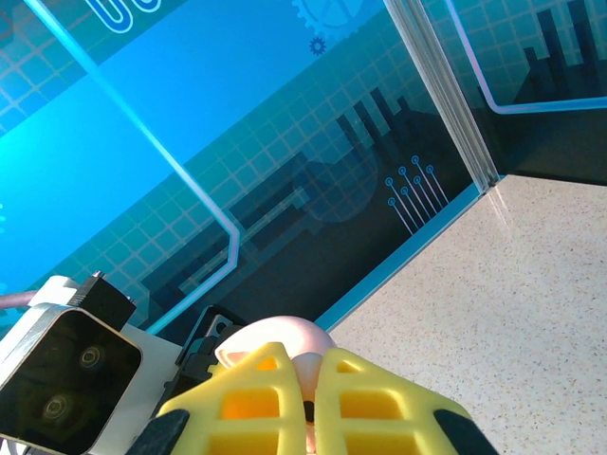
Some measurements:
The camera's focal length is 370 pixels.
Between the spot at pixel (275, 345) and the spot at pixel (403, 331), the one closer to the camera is the spot at pixel (275, 345).
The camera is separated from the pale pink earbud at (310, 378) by 7.5 cm.
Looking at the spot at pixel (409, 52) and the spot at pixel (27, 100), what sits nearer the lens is the spot at pixel (27, 100).
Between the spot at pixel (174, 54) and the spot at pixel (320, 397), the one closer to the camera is the spot at pixel (320, 397).
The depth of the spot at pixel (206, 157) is 64.5 cm.
